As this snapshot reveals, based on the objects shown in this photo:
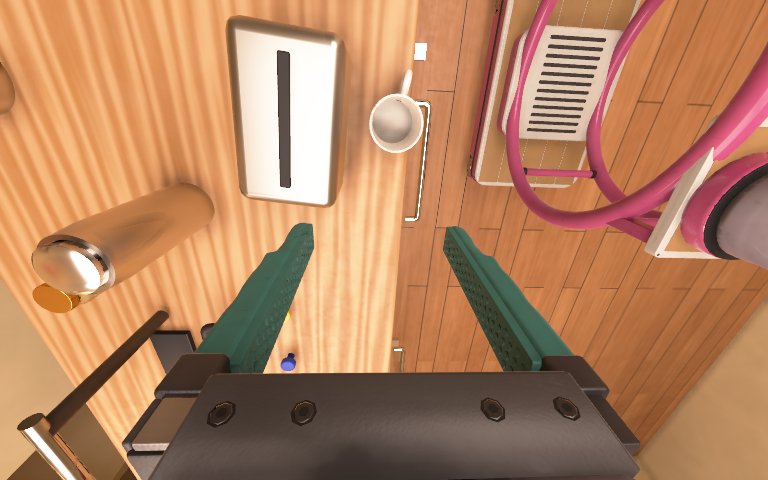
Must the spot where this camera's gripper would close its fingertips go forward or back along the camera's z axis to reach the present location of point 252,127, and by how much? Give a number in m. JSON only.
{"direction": "forward", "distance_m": 0.175}

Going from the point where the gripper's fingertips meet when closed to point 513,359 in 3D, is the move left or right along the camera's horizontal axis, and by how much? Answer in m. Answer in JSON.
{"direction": "right", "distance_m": 0.044}

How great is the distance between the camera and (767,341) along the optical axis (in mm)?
1899

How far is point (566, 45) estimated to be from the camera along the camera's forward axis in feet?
3.205

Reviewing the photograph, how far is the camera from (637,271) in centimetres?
176.5

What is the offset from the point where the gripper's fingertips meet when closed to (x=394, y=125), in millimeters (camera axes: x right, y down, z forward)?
(21, -195, 296)

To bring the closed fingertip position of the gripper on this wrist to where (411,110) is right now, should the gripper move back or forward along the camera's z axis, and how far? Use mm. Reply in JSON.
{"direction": "forward", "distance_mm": 269}

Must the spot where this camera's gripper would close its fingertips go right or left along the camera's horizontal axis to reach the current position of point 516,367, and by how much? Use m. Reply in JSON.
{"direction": "right", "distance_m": 0.045}

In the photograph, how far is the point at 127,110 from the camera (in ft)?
1.453

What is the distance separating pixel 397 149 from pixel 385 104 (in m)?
0.096

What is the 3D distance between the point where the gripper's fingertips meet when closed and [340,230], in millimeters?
393

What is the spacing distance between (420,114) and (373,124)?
107 millimetres

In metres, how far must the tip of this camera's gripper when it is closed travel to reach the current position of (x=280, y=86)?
0.266

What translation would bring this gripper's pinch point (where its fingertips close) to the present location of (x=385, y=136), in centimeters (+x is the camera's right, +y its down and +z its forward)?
(0.5, -17.9, 30.3)

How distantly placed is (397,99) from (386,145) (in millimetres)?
73

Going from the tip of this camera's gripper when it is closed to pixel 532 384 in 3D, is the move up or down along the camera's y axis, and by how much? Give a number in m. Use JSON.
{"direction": "down", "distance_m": 0.033}

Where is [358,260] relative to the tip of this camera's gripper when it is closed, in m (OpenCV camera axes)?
(-0.053, 0.046, 0.416)

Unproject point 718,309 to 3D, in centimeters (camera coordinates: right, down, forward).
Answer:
(240.6, 50.0, 194.2)

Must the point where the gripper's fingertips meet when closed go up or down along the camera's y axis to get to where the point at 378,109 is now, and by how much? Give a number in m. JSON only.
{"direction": "up", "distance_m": 0.217}

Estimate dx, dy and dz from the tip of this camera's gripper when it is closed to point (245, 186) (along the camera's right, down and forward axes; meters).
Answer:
(-0.191, -0.073, 0.208)
